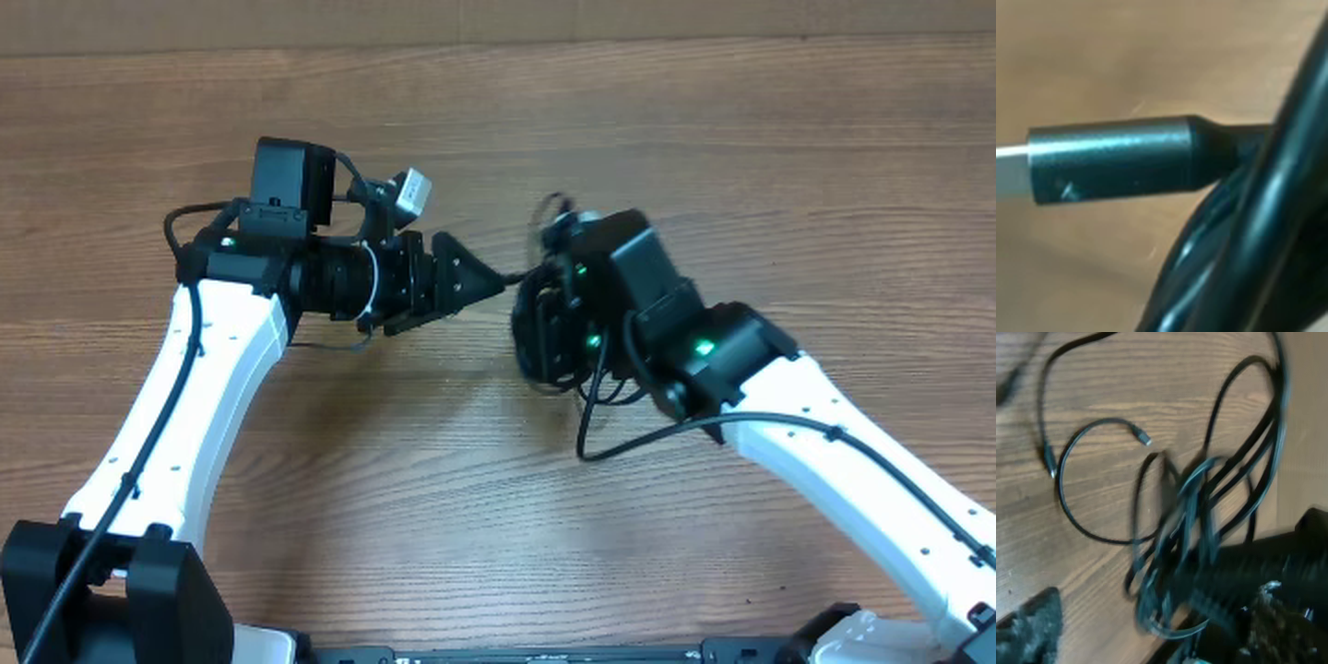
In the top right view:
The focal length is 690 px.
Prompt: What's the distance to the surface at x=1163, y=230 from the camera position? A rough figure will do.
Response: About 29 centimeters

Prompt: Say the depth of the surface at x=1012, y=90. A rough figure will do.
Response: About 34 centimeters

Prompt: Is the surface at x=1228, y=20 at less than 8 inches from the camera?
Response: No

